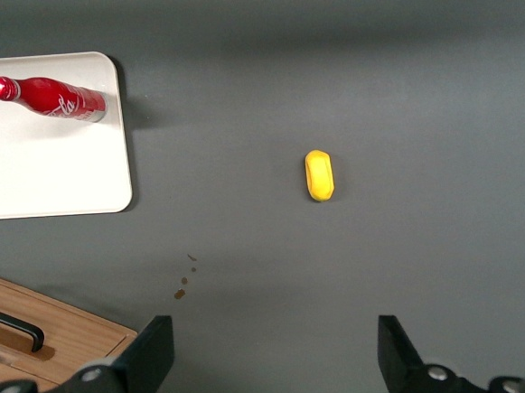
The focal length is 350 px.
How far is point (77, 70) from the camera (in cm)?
57.7
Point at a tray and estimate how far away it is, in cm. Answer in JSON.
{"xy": [63, 171], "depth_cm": 60.1}
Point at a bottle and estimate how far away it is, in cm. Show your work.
Position in the image: (59, 98)
Opposite edges: (48, 116), (55, 80)
Size in pixels = √((55 - 48)² + (116 - 80)²) = 37 px
Physical size ≈ 4.9 cm
Distance = focal length × physical size / size in pixels = 350 × 4.9 / 37 = 46.4 cm
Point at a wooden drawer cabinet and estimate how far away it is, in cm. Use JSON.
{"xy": [50, 342], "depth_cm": 53.4}
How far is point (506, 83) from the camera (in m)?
0.567
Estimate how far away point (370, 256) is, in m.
0.611
